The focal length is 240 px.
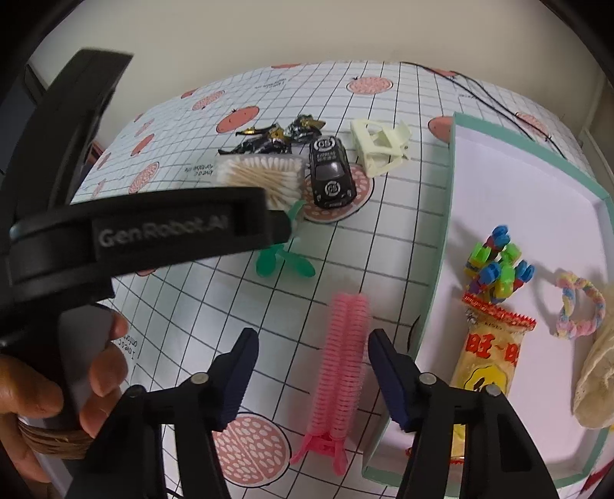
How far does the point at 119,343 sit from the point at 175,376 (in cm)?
9.9

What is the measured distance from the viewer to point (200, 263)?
0.189 meters

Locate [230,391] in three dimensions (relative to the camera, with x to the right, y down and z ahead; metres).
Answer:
(-0.029, 0.043, 0.074)

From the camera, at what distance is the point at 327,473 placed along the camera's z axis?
4.28 inches

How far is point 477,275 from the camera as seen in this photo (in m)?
0.105

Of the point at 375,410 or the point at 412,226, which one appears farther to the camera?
the point at 412,226

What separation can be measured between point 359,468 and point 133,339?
0.738ft

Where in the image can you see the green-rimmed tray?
[452, 217]

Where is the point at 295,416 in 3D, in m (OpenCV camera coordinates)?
(-0.010, 0.091, 0.128)

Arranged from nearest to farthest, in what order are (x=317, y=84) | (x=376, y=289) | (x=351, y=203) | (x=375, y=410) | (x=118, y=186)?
(x=375, y=410) → (x=376, y=289) → (x=351, y=203) → (x=317, y=84) → (x=118, y=186)

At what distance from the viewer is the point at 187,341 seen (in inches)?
6.46

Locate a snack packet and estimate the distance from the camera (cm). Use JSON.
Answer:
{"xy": [486, 369], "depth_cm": 8.8}

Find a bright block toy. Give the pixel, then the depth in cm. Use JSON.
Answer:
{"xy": [495, 264], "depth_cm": 9.2}

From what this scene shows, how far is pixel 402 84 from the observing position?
23.6 cm

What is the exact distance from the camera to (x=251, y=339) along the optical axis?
104mm

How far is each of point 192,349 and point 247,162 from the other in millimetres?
158

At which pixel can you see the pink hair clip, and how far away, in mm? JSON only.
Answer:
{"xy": [341, 369], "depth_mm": 120}

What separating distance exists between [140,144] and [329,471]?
62.7 centimetres

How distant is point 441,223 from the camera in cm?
15.3

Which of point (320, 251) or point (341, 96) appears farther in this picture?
point (341, 96)

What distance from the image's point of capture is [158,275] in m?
0.198

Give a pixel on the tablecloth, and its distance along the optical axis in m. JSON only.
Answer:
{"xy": [403, 245], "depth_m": 0.154}
